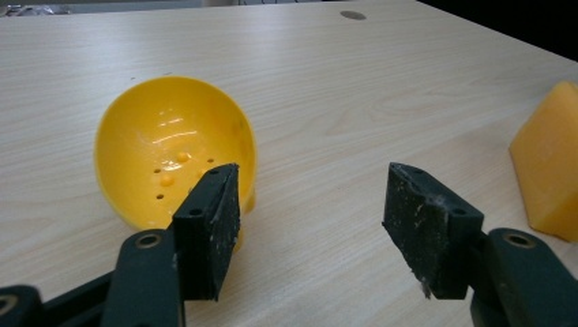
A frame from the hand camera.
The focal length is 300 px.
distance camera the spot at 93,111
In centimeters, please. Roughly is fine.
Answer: approx. 25 cm
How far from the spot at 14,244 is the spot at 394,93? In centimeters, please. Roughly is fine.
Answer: approx. 34 cm
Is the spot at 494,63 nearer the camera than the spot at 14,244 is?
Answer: no
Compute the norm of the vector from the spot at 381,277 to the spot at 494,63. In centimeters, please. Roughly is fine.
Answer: approx. 45 cm
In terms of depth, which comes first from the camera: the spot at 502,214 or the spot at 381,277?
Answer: the spot at 381,277
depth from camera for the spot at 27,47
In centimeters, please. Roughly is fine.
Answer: approx. 31 cm
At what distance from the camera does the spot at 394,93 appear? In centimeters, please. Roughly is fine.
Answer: approx. 34 cm
